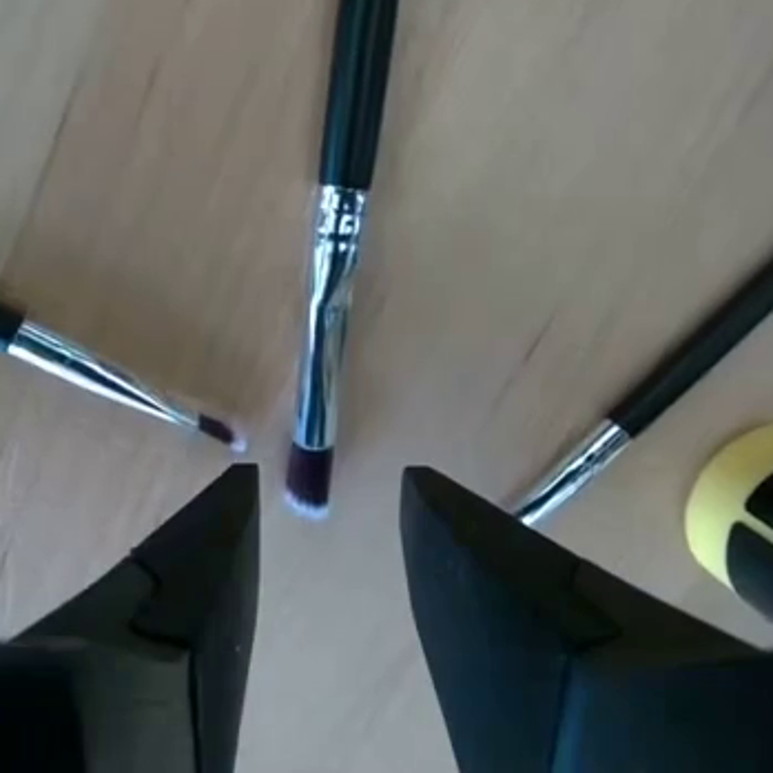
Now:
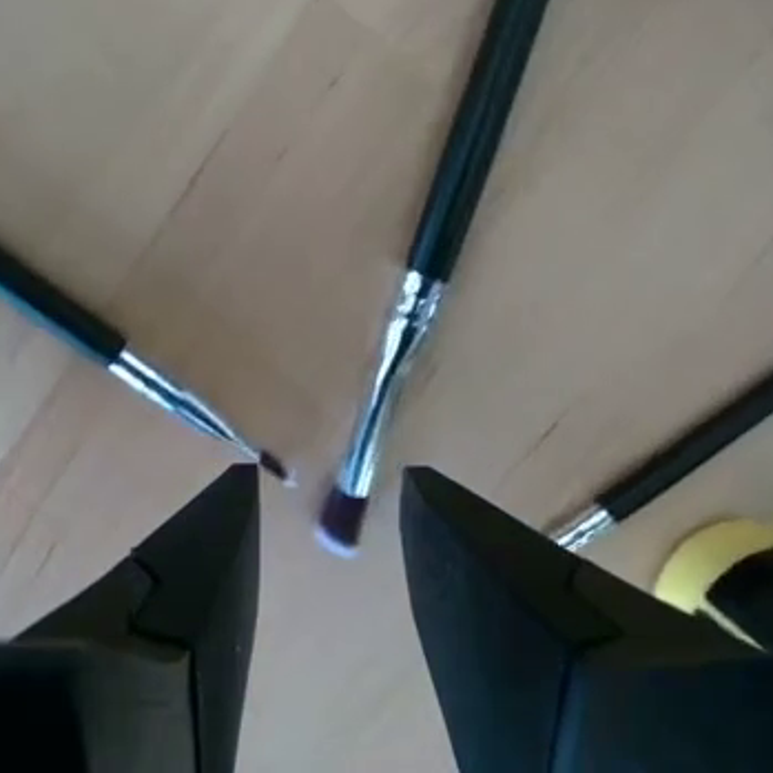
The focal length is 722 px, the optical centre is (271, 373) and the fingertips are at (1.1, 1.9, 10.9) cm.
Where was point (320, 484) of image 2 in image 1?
[279, 446]
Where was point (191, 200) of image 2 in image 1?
[62, 156]
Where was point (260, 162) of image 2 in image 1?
[128, 96]
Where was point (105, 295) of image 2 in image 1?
out of view
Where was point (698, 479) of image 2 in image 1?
[723, 377]
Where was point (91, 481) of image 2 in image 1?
[27, 474]
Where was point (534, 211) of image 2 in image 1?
[460, 94]
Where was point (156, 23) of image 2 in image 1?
out of view
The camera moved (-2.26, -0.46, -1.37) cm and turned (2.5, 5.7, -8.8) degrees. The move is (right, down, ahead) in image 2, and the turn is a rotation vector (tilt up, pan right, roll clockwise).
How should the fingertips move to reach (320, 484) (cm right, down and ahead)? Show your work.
Same point in image 1: (279, 446)
Lens distortion: small
Without the rotation = (279, 446) rotated by (-2.5, -5.7, 8.8) degrees = (193, 473)
Shift in x = 193 - 320 = -127 px
Pixels from centre = 193 - 271 = -78 px
Depth = (focal length * move right - pixels from centre * move ahead) / shift = (722 * (-2.26) - (-78) * (-1.37)) / (-127) = (-1631.72 - 106.86) / (-127) = -1738.58 / (-127) = 13.7 cm
Right of the camera = (x - centre x) * depth / focal length = (320 - 271) * 13.7 / 722 = 0.9 cm
Down from the camera = (y - centre y) * depth / focal length = (484 - 373) * 13.7 / 722 = 2.1 cm
From the fingertips = (right, down, depth) - fingertips = (0.9, 2.1, 13.7) - (1.1, 1.9, 10.9) = (-0.2, 0.2, 2.8) cm
Between the fingers? no
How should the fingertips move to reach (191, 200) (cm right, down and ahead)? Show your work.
Same point in image 1: (62, 156)
Lens distortion: small
Without the rotation = (62, 156) rotated by (-2.5, -5.7, 8.8) degrees = (20, 148)
Shift in x = 20 - 191 = -171 px
Pixels from centre = 20 - 271 = -251 px
Depth = (focal length * move right - pixels from centre * move ahead) / shift = (722 * (-2.26) - (-251) * (-1.37)) / (-171) = (-1631.72 - 343.87) / (-171) = -1975.59 / (-171) = 11.6 cm
Right of the camera = (x - centre x) * depth / focal length = (191 - 271) * 11.6 / 722 = -1.3 cm
Down from the camera = (y - centre y) * depth / focal length = (200 - 373) * 11.6 / 722 = -2.8 cm
From the fingertips = (right, down, depth) - fingertips = (-1.3, -2.8, 11.6) - (1.1, 1.9, 10.9) = (-2.4, -4.7, 0.7) cm
Between the fingers? no
